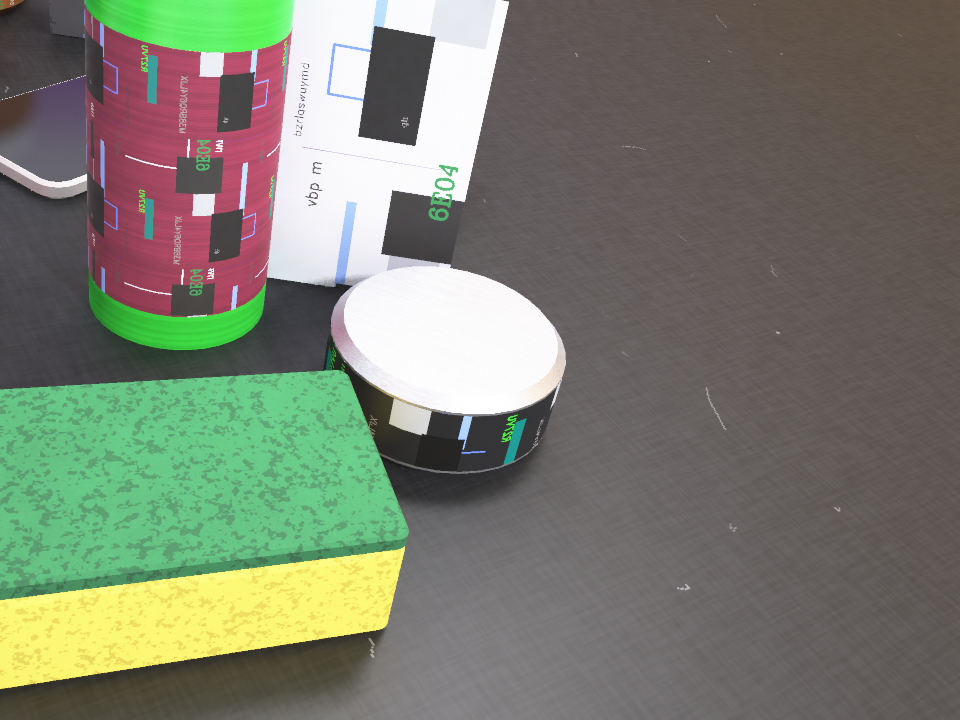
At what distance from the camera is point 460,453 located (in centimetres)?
36.1

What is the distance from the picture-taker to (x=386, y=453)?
14.35 inches

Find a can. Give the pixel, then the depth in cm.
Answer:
(447,367), 36.1 cm

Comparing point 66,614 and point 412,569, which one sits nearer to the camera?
point 66,614

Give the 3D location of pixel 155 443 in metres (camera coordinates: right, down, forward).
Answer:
(-0.090, 0.023, 0.297)

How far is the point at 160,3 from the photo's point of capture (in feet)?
1.043

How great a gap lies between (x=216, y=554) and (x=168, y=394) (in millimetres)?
63

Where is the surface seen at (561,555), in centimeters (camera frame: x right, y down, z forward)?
(2.7, 6.4, 35.2)

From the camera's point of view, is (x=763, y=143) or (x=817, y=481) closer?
(x=817, y=481)

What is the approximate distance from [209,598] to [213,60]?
0.536 ft

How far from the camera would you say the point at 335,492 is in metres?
0.296

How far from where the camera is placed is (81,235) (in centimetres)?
44.0

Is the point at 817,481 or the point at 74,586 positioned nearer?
the point at 74,586

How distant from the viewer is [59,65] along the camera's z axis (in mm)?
557

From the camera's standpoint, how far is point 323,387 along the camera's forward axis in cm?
33.1

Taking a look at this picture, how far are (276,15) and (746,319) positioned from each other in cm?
26.0

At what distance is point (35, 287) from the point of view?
1.335 feet

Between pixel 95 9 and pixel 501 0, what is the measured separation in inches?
5.33
